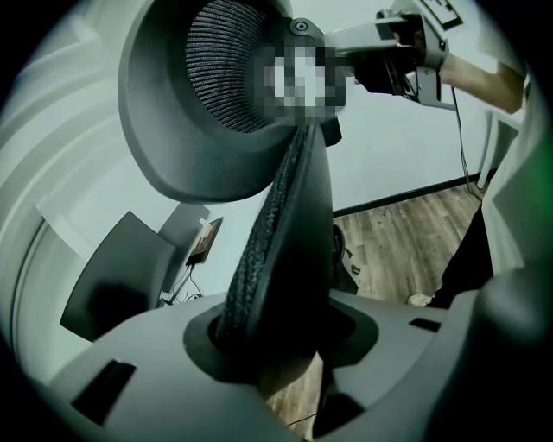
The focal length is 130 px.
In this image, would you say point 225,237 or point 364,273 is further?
point 364,273

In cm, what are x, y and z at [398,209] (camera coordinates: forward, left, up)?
(85.0, -99.3, 9.5)

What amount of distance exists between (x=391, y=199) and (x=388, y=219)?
192mm

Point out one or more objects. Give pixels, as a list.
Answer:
- mesh headrest [216, 78]

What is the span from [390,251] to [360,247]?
0.225 meters

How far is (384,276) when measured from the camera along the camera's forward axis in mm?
685

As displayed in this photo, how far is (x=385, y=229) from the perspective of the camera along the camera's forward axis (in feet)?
2.777

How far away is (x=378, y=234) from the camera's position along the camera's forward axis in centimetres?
86.6

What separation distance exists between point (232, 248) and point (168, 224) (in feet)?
1.696

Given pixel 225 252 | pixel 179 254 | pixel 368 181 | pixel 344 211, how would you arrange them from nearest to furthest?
1. pixel 225 252
2. pixel 179 254
3. pixel 368 181
4. pixel 344 211

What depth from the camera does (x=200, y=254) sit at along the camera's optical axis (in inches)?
23.97

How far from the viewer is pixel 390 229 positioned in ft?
2.694

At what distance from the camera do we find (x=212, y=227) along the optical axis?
0.712 meters

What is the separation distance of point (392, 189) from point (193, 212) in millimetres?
1550

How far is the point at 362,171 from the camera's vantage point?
0.836 metres

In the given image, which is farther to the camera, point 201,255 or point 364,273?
point 364,273

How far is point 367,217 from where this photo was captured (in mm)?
988

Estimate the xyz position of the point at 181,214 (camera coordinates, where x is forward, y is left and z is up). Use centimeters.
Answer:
(75.1, 64.7, 4.2)
